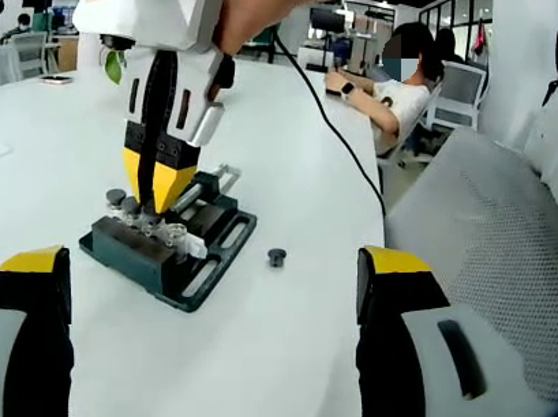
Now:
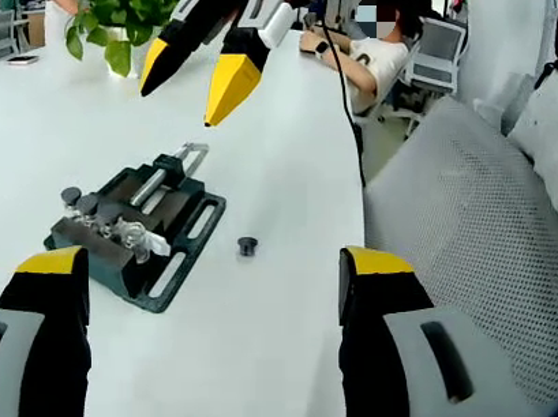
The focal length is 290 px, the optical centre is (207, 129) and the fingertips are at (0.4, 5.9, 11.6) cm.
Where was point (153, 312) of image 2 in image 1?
[185, 311]
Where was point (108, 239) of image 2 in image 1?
[149, 237]
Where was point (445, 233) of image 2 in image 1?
[462, 248]
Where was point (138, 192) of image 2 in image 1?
[176, 202]
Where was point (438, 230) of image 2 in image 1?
[455, 247]
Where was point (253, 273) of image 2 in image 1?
[281, 282]
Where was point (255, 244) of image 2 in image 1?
[284, 256]
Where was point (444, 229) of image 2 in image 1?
[460, 245]
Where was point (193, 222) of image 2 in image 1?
[226, 235]
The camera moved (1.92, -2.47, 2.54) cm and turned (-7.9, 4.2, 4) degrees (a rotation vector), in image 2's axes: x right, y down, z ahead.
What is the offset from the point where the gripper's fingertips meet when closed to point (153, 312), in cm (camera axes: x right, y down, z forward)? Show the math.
In image 1: (185, 311)
Lens distortion: too large to triangulate
Estimated depth ≈ 19.7 cm
Right of the camera ≈ -4.4 cm
Down from the camera ≈ 14.9 cm
From the fingertips = (right, down, depth) − fingertips = (-4.4, 14.9, 19.7) − (0.4, 5.9, 11.6) = (-4.8, 9.0, 8.1) cm
Between the fingers? no
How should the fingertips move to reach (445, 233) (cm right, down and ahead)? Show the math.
In image 1: (462, 248)
Lens distortion: too large to triangulate
Estimated depth ≈ 18.4 cm
Right of the camera ≈ 21.8 cm
Down from the camera ≈ 9.6 cm
From the fingertips = (right, down, depth) − fingertips = (21.8, 9.6, 18.4) − (0.4, 5.9, 11.6) = (21.4, 3.7, 6.8) cm
Between the fingers? no
